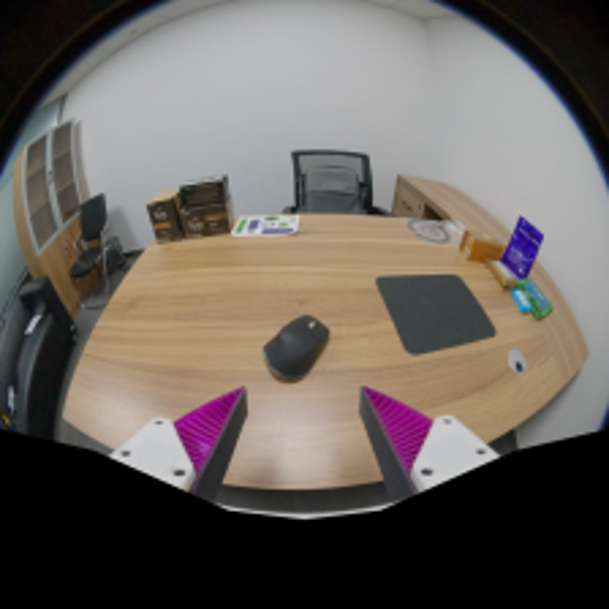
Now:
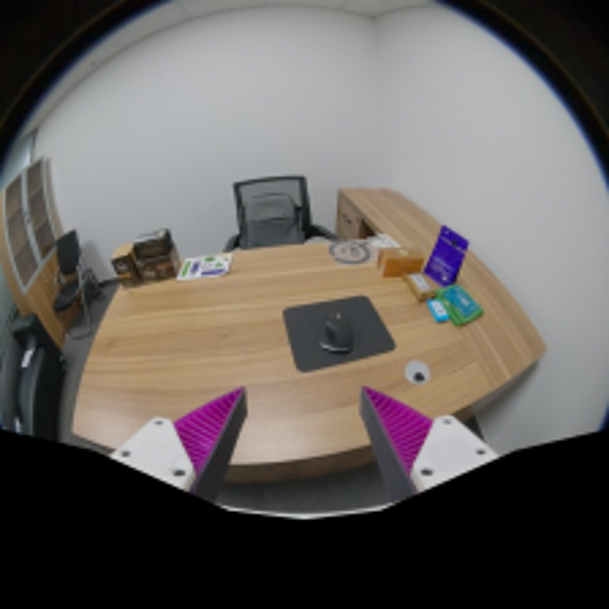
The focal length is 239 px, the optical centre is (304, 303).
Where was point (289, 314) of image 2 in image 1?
[383, 284]
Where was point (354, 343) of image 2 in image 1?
[460, 325]
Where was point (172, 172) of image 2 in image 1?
[218, 141]
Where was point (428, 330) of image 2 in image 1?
[516, 319]
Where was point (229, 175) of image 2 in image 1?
[280, 149]
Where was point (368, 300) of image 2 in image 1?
[461, 280]
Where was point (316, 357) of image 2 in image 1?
[424, 337]
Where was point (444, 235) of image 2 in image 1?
[521, 225]
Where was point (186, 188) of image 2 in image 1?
[231, 159]
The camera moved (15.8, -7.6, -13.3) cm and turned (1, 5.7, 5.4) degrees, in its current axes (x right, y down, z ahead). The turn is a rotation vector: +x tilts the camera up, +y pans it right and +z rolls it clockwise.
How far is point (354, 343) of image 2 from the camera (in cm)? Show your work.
Match in image 1: (460, 325)
Lens distortion: too large to triangulate
Depth: about 57.8 cm
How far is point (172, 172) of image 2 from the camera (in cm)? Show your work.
Match in image 1: (218, 141)
Lens distortion: too large to triangulate
Depth: about 146.9 cm
